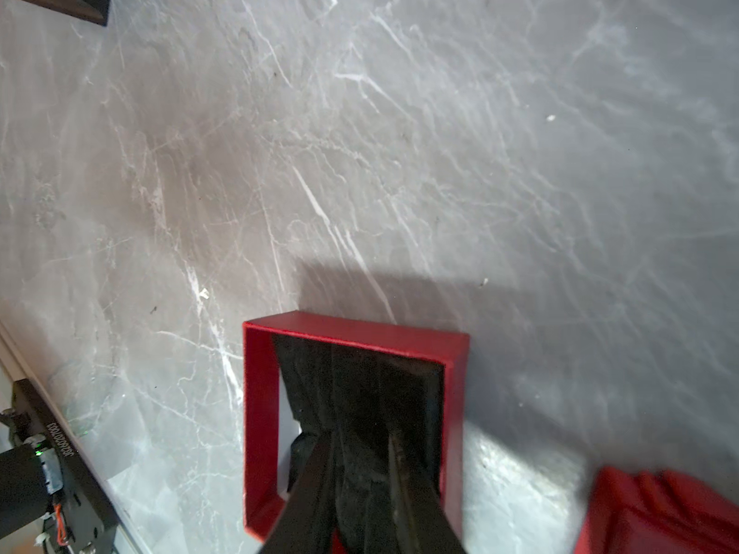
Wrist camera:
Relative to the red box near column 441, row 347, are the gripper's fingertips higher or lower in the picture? lower
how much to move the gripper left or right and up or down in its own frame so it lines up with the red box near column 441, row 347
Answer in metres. right 0.025 m / up 0.023 m
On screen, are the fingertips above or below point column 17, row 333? below
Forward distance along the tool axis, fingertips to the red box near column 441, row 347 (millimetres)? 16 mm
